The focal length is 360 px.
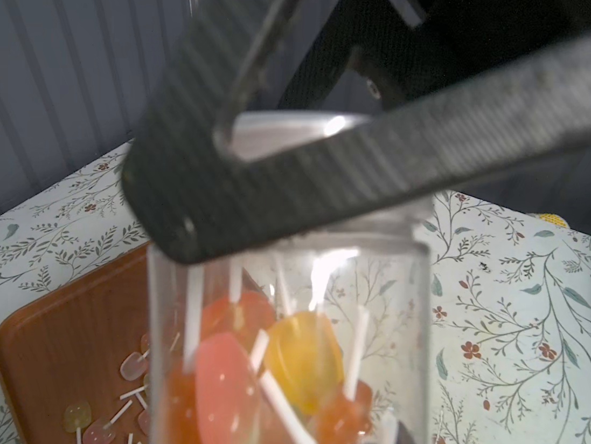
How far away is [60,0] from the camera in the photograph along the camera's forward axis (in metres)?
0.454

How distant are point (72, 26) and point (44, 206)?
0.226 m

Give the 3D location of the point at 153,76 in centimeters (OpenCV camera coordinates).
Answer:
(-24.6, -23.3, 62.5)

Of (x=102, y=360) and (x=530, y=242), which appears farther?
(x=530, y=242)

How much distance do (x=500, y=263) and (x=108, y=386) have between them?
453 millimetres

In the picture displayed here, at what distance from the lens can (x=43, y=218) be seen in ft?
1.512

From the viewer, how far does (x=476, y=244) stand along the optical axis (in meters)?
0.479

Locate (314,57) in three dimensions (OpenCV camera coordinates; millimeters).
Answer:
(5, -44, 106)

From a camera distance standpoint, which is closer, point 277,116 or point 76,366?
point 277,116

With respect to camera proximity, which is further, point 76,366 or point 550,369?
point 550,369

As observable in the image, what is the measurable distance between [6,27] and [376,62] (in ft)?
1.639

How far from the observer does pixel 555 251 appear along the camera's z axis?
47.8cm

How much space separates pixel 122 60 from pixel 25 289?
1.159ft

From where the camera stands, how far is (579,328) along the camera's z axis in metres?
0.395

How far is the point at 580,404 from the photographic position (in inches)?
13.16

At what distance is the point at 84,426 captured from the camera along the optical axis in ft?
0.931

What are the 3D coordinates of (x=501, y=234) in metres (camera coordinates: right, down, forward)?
(0.275, 0.017, 0.495)

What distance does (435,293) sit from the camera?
0.416m

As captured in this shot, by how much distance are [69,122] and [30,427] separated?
389 mm

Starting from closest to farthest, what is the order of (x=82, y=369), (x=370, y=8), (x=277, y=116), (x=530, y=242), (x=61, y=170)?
(x=277, y=116) < (x=370, y=8) < (x=82, y=369) < (x=530, y=242) < (x=61, y=170)

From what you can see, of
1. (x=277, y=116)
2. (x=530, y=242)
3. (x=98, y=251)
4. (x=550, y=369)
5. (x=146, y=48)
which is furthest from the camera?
(x=146, y=48)

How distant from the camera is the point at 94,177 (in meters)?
0.530

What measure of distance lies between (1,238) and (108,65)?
0.275 metres
